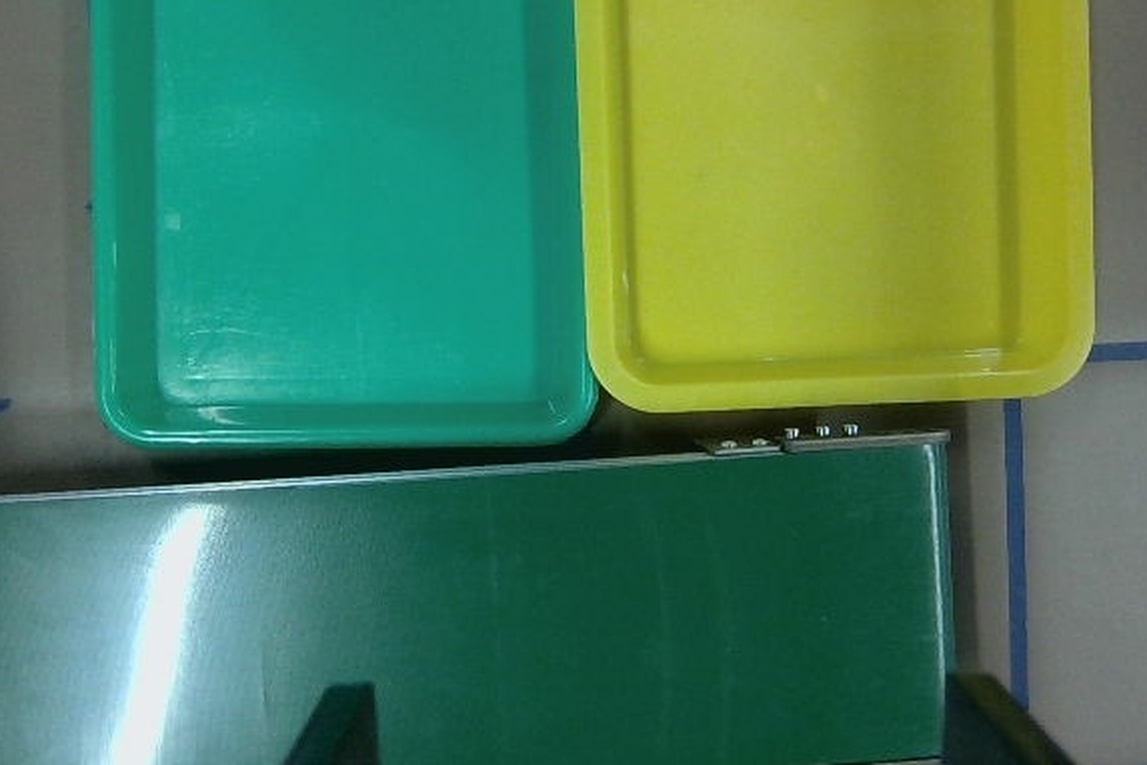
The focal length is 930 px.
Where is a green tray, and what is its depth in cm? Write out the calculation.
Pixel: (337, 185)
Edge pixels: (94, 167), (576, 160)
Apparent size = √((576 - 94)² + (167 - 160)²) = 482 px
Physical size ≈ 24.5 cm
Distance from the camera = focal length × physical size / apparent size = 930 × 24.5 / 482 = 47.3 cm
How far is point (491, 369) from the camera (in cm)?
49.9
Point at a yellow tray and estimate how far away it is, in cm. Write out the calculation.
Pixel: (835, 143)
Edge pixels: (583, 148), (1088, 133)
Apparent size = √((1088 - 583)² + (148 - 133)²) = 505 px
Physical size ≈ 26.3 cm
Distance from the camera = focal length × physical size / apparent size = 930 × 26.3 / 505 = 48.4 cm
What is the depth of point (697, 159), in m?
0.500
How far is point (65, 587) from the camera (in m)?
0.426
